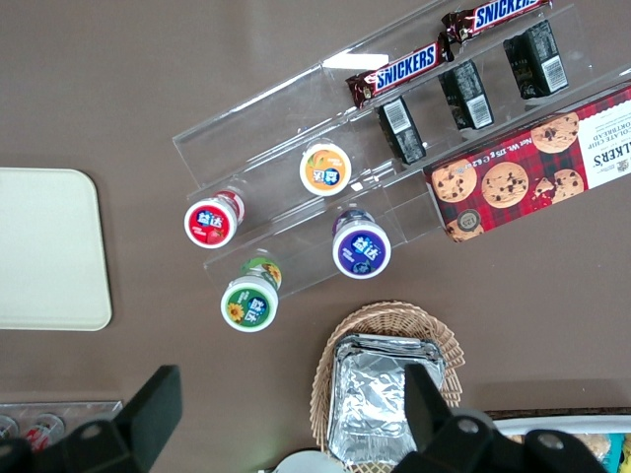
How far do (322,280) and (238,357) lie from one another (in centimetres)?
19.8

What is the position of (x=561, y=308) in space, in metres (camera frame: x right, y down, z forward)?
(0.382, 0.120, 0.627)

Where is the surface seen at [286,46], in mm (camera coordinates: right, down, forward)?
(-48, -253, 531)

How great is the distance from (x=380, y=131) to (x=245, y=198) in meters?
0.216

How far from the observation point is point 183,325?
631 mm

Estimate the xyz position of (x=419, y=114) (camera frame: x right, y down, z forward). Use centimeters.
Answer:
(13.8, -16.8, 55.2)

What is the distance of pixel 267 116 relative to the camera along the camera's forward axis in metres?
0.547

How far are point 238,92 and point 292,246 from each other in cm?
22.9

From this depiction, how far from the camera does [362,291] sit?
617 mm

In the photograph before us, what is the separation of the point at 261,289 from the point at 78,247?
389mm

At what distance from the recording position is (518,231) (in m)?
0.592

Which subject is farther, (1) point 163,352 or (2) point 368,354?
(1) point 163,352

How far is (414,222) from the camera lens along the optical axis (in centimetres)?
51.1

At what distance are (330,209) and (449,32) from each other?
25.6 centimetres

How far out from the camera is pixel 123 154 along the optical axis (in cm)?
56.9

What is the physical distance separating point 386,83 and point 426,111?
132mm

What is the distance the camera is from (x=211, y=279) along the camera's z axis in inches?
23.83

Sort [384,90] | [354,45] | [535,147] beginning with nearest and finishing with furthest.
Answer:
[535,147], [384,90], [354,45]

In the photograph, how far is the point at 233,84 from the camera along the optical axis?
0.542 meters

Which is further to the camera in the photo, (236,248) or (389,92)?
(236,248)

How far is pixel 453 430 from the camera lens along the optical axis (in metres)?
0.098

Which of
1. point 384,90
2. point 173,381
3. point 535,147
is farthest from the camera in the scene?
point 384,90

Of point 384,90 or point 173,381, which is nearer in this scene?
point 173,381
